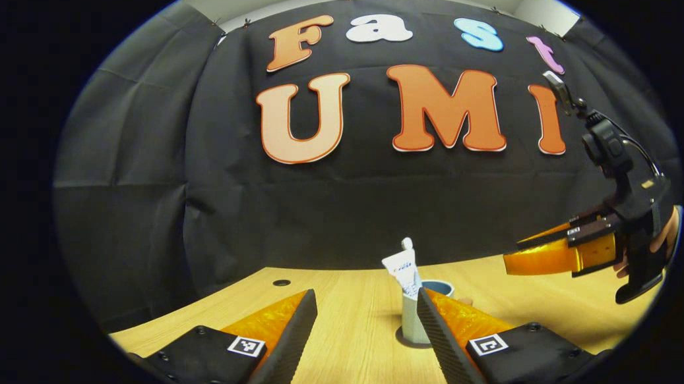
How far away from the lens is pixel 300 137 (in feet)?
2.128

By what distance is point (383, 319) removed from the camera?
350mm

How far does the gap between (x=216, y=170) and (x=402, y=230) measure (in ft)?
2.162

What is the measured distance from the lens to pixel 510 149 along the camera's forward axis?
0.532 meters

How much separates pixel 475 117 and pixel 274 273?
904 mm

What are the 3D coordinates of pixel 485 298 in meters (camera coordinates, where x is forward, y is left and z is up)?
(0.344, -0.326, -0.281)

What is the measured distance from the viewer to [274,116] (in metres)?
0.661

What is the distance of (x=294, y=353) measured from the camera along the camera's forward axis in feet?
0.253

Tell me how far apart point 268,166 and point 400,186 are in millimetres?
436

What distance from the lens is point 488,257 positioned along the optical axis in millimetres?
582

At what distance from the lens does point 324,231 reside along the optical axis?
0.666 metres

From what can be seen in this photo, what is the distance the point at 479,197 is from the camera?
22.66 inches

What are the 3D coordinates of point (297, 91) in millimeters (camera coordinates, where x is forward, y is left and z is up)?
(644, 161, 394)

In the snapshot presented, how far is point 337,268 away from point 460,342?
0.652 metres
